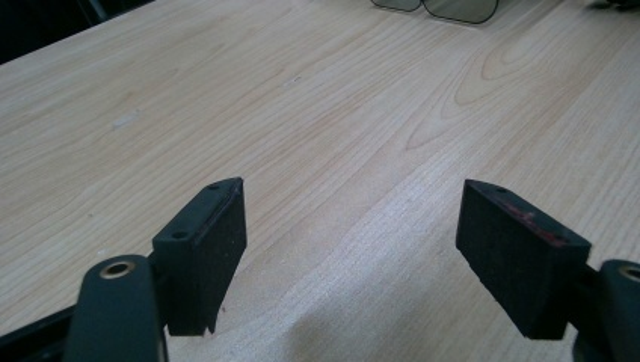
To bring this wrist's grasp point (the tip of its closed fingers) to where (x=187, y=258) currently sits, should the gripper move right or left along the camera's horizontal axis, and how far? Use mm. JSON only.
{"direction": "left", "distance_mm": 36}

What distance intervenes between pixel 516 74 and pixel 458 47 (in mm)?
49

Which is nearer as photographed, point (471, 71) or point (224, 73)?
point (471, 71)

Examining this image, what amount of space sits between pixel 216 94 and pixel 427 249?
18.6 cm

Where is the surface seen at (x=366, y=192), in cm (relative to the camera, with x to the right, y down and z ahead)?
(2.1, 0.5, 15.4)

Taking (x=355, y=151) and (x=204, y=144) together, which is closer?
(x=355, y=151)

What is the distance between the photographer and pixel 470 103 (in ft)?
0.602

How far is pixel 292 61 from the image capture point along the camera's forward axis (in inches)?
10.00

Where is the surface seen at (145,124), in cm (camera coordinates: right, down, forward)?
(-12.2, -4.0, 22.8)

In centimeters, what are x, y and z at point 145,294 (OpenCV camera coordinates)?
(-3.0, 2.0, 5.7)

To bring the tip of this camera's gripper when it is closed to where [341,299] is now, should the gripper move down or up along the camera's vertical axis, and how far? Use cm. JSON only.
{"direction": "down", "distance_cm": 3.7}

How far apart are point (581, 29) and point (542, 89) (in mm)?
76

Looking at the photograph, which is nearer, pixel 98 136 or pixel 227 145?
pixel 227 145

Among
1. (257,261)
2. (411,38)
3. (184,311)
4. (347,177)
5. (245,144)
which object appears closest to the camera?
(184,311)

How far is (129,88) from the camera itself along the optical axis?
0.271 meters

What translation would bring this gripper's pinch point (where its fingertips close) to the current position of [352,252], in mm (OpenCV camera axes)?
(4, 22, 21)

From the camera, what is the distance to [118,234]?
0.163m

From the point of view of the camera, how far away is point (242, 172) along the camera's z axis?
0.178 metres

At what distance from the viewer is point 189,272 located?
67mm

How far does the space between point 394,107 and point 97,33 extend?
1.279 ft

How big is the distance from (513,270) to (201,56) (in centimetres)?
29.4

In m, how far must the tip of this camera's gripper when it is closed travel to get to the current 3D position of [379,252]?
0.032

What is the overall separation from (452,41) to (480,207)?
18.9cm

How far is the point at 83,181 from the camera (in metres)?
0.196

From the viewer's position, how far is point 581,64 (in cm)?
18.9

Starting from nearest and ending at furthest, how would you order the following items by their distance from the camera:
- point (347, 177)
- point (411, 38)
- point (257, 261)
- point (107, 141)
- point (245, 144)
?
point (257, 261) → point (347, 177) → point (245, 144) → point (107, 141) → point (411, 38)

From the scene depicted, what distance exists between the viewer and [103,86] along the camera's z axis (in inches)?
11.14
